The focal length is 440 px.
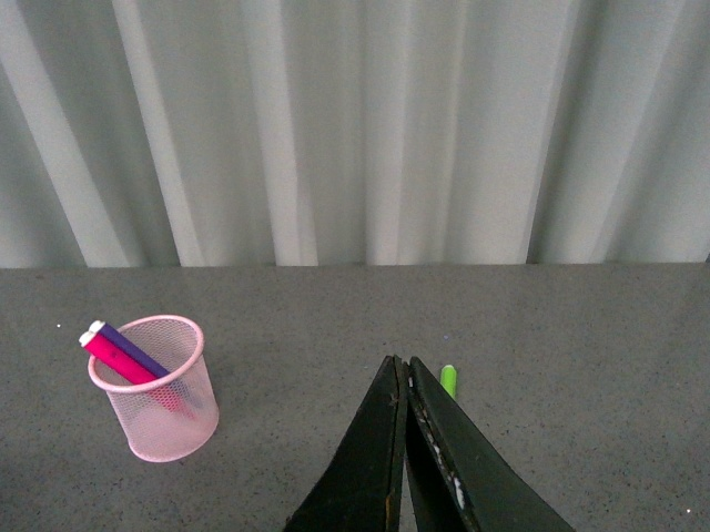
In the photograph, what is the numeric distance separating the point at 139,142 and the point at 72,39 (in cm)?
13.8

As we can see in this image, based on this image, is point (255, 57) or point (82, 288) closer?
point (255, 57)

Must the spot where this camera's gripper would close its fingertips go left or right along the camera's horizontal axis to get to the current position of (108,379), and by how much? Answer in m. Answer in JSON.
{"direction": "left", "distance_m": 0.208}

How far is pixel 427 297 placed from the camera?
1.948 feet

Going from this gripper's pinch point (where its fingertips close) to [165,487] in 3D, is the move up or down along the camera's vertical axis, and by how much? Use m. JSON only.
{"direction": "down", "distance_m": 0.158}

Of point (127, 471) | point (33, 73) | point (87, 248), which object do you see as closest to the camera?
point (127, 471)

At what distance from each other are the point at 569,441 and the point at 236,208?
523 mm

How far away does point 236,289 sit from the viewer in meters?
0.61

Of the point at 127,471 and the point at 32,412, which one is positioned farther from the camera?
the point at 32,412

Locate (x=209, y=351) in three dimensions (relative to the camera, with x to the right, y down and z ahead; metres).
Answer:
(-0.168, 0.092, 0.506)

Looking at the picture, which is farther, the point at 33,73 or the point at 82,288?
the point at 82,288

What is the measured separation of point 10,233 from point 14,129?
161mm

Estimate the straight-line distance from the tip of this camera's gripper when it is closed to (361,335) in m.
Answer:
0.43

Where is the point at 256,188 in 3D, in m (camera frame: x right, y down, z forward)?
(-0.147, -0.124, 0.662)

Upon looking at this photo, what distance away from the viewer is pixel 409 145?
56.5 centimetres

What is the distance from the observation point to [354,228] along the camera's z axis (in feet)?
2.25

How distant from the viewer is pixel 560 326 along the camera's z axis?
0.54 meters

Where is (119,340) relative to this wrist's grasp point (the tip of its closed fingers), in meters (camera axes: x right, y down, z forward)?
(-0.201, 0.034, 0.259)

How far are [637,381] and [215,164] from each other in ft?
1.89

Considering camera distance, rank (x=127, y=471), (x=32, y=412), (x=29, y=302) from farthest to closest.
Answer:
(x=29, y=302), (x=32, y=412), (x=127, y=471)

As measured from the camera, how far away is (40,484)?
0.37 m

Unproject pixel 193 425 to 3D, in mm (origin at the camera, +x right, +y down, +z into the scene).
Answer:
(-140, 134, 382)

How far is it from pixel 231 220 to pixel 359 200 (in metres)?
0.20

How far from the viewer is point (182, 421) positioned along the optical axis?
37.0 centimetres

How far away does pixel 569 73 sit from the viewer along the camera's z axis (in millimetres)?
538

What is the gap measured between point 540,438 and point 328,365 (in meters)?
0.22

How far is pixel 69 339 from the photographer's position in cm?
53.1
